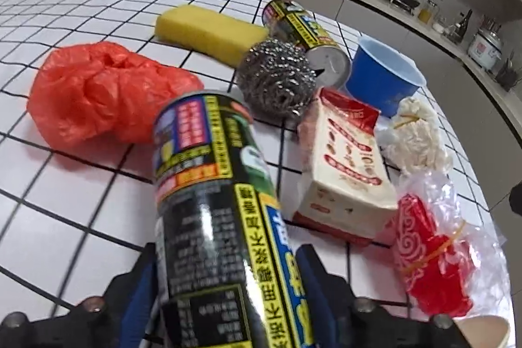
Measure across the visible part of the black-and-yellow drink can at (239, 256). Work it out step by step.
Real size ≈ 4.6 cm
Edge pixels: (158, 275), (289, 246)
Size in the image = √((289 − 158)² + (275 − 246)²) = 134 px
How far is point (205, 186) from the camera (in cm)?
9.9
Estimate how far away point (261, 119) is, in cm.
20.4
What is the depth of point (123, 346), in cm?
6.6
